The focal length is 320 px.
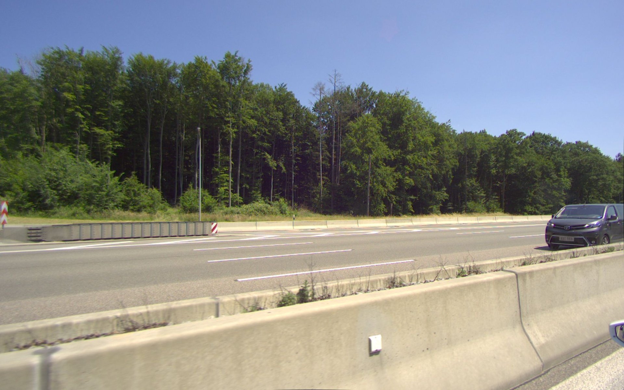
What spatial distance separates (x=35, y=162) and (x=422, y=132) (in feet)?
208

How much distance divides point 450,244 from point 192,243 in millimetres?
12081

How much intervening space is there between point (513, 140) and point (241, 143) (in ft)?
210

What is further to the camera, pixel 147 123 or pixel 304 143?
pixel 304 143

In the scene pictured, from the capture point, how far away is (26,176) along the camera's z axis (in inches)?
1471

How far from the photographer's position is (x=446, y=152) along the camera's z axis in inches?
2901

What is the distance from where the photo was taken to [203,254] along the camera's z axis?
465 inches

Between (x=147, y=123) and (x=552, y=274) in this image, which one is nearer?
(x=552, y=274)

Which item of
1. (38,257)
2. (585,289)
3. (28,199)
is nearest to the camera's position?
(585,289)

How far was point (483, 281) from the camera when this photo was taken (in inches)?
111

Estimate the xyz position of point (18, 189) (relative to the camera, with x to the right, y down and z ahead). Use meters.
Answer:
(-32.30, -0.77, 34.88)

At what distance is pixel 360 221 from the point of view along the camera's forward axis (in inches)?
1318

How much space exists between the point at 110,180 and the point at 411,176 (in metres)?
52.7

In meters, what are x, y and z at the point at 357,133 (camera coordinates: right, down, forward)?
(7.69, -11.01, 57.36)

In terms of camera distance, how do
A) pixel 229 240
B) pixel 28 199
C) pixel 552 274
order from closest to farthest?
1. pixel 552 274
2. pixel 229 240
3. pixel 28 199

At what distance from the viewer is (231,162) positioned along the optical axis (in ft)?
234

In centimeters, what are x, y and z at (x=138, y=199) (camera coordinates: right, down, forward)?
(-2197, 24, 4000)

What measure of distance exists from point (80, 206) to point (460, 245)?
1595 inches

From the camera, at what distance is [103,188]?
125ft

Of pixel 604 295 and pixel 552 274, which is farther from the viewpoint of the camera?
pixel 604 295

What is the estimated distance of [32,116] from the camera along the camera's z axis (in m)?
57.9

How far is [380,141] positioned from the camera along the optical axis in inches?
2266

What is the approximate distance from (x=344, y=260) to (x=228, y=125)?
52.9m
